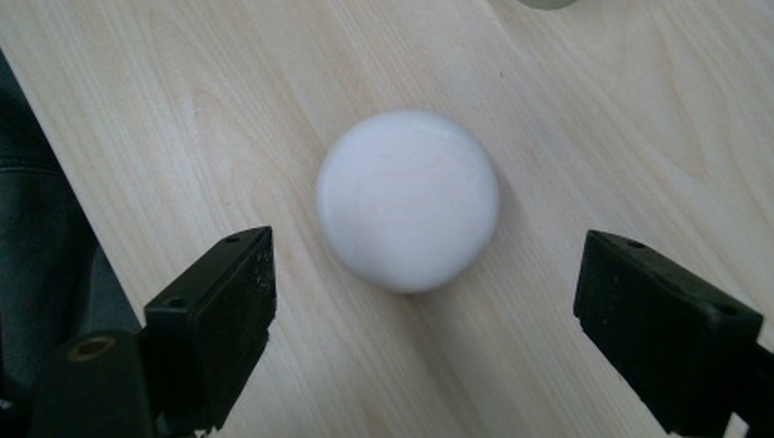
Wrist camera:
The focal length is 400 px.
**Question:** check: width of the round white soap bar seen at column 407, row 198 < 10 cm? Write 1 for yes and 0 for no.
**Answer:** 1

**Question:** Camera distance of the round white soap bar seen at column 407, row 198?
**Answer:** About 0.131 m from the camera.

